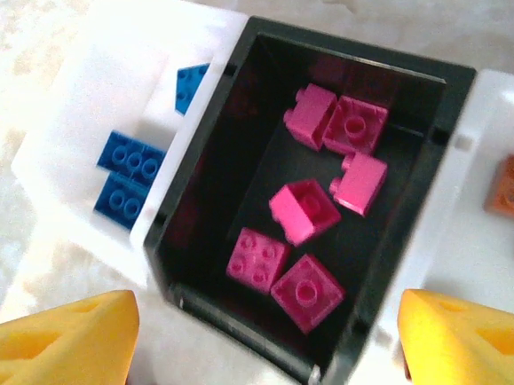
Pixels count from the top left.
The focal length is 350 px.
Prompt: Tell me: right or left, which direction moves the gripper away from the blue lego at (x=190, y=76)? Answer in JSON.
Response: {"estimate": "right"}

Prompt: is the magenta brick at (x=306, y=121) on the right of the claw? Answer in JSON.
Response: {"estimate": true}

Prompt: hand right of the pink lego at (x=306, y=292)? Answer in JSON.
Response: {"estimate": false}

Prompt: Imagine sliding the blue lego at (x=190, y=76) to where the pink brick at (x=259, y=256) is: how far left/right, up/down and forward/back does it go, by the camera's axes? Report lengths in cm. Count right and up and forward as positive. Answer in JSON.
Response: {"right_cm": 4.9, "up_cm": -12.1, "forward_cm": -2.1}

